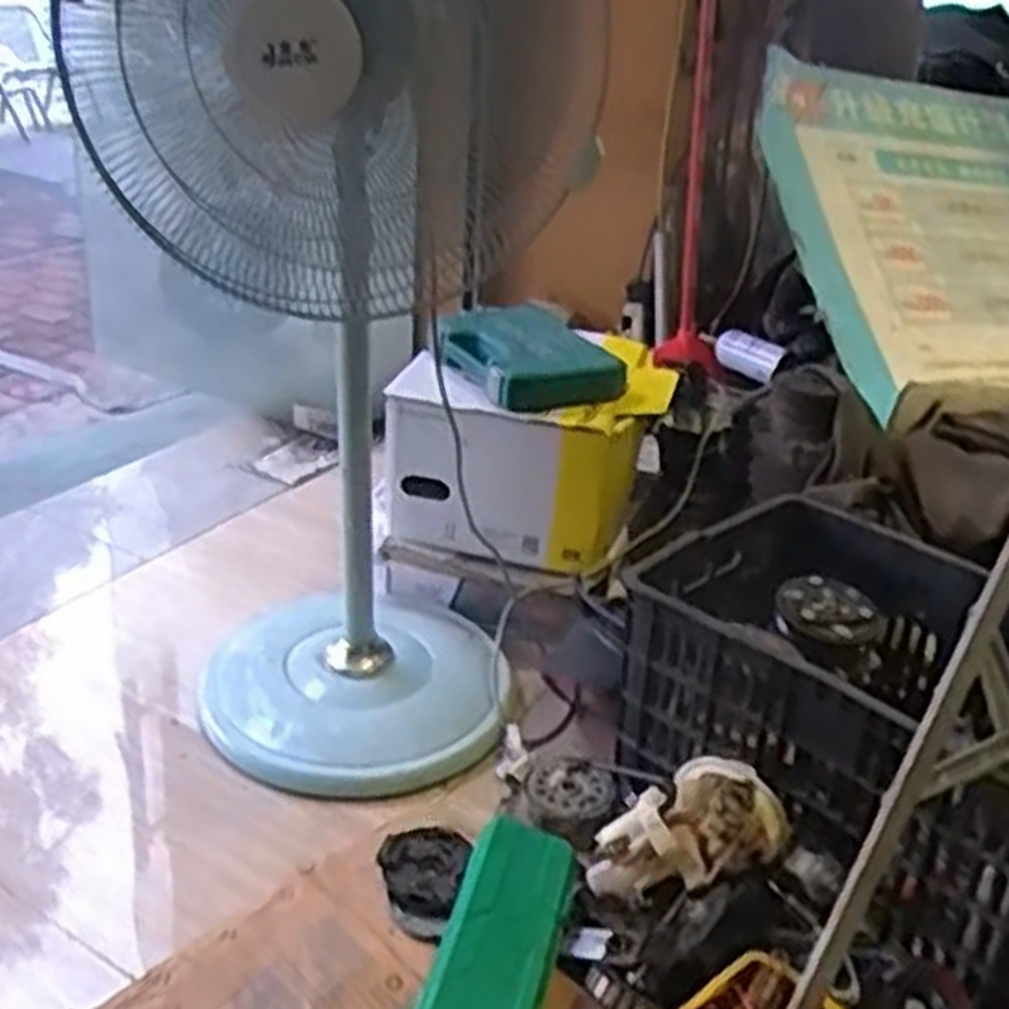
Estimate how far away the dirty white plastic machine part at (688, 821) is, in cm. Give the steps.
Edges: (585, 876), (781, 802)
True span ≈ 20.9 cm
Span in the image = √((781 - 585)² + (876 - 802)²) = 210 px
Focal length ≈ 1090 px
Distance from the camera = focal length × true span / span in the image = 1090 × 20.9 / 210 = 108.5 cm
